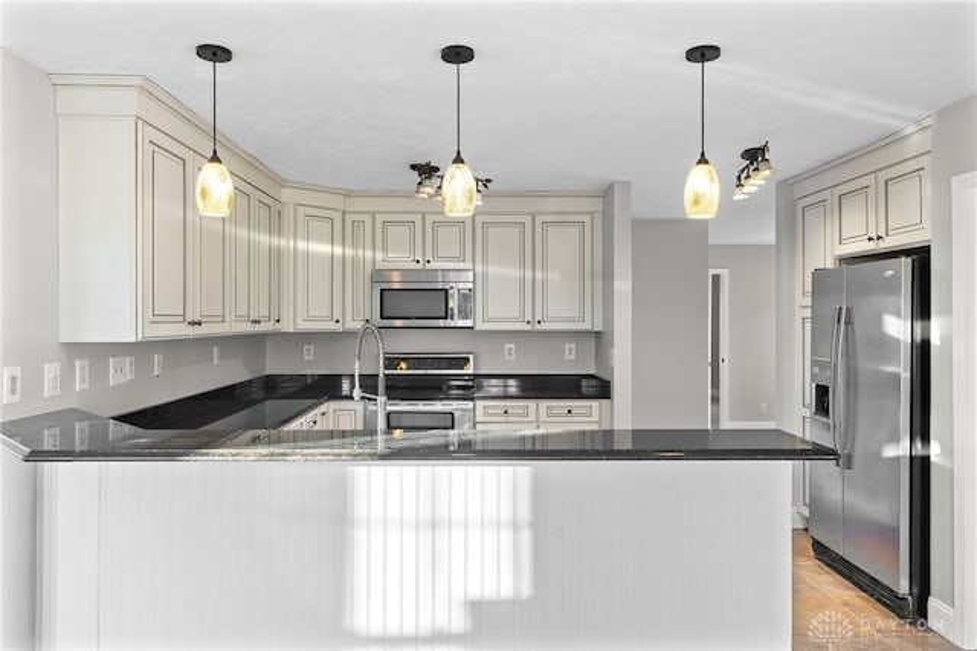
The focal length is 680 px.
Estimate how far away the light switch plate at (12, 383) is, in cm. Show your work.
Opposite edges: (12, 366), (11, 403)
True span ≈ 12.3 cm
Span in pixels = √((12 - 11)² + (403 - 366)²) = 37 px
Distance = focal length × true span / span in pixels = 680 × 12.3 / 37 = 226.1 cm
